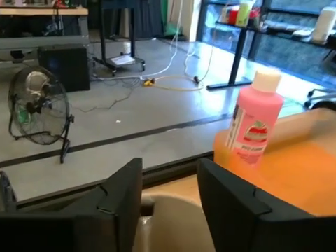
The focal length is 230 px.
Am I right that the pink bottle seen at column 255, row 119 is wider than 110 millimetres?
1: No
2: Yes
1

Report the point-to-point distance between the pink bottle seen at column 255, row 119 and the beige cup seen at column 174, row 220.
1: 460 millimetres
2: 282 millimetres
3: 173 millimetres
3

What length does the pink bottle seen at column 255, row 119 have?
1: 52 millimetres
2: 107 millimetres
3: 75 millimetres
2

What depth would a depth sensor at the camera report for the pink bottle seen at column 255, row 119?
1: 264 millimetres
2: 413 millimetres
1

Estimate the camera's range to the beige cup seen at column 174, row 220.
1: 706 millimetres
2: 1536 millimetres
3: 149 millimetres
4: 324 millimetres
3

